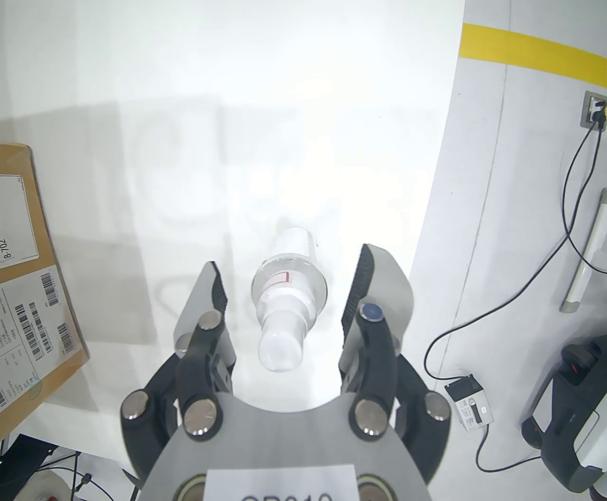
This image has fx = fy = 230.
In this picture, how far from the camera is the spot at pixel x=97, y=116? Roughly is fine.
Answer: 18 centimeters
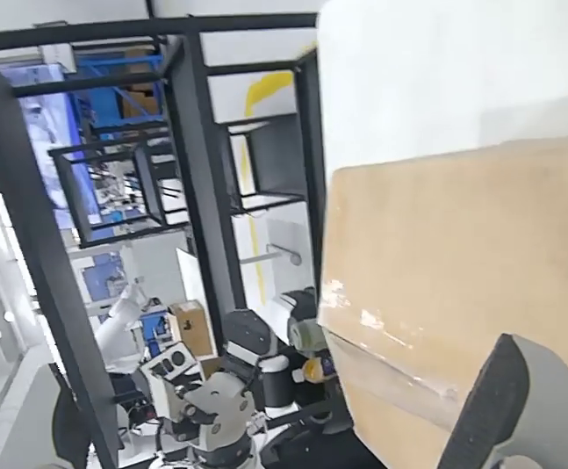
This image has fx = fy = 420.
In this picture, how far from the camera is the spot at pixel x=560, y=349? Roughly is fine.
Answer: 17 centimeters
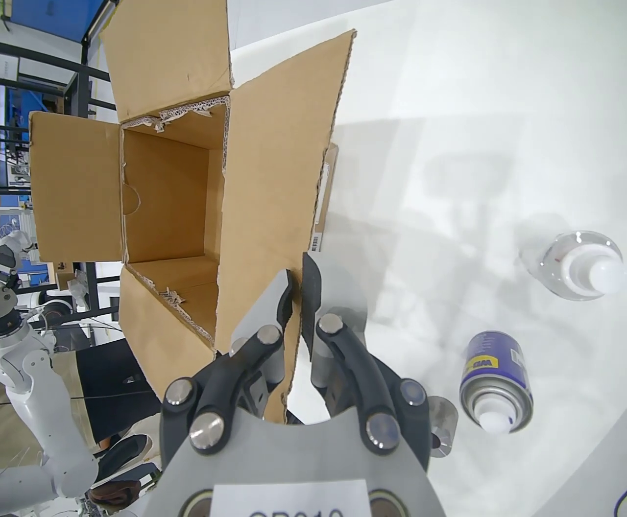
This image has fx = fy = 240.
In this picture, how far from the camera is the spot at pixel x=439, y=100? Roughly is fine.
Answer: 22 centimeters
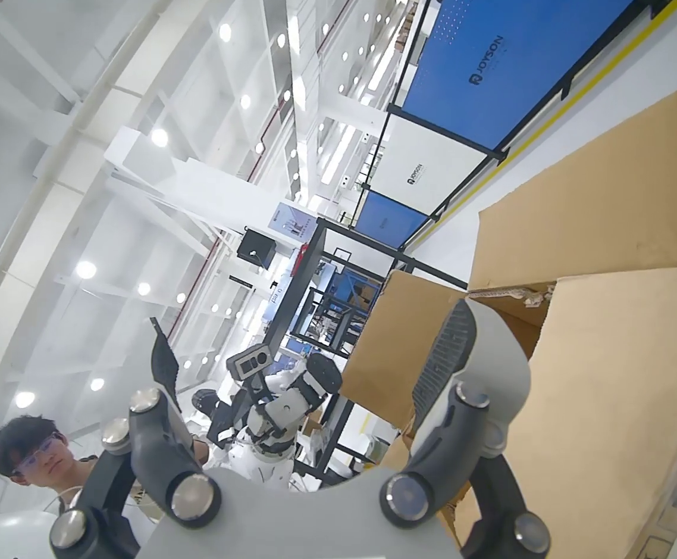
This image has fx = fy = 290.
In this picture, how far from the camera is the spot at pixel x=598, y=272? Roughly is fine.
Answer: 23 centimeters
